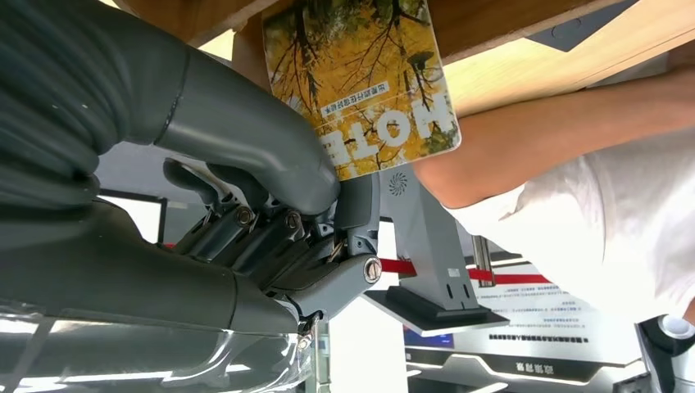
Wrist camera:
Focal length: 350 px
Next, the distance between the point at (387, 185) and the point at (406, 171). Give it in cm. about 11.3 cm
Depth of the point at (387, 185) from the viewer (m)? about 1.438 m
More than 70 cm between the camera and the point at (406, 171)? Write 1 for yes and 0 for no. 1
